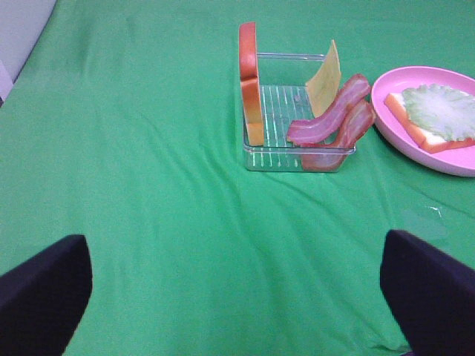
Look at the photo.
the bread at column 250, row 70 lateral position vs fingertips	Right by 0.8 inches.
jaw tips to the bread at column 250, row 70 forward along the tool axis	12.5 inches.
Vertical fingertip aim correction toward the bread at column 250, row 70 (wrist cam)	Up.
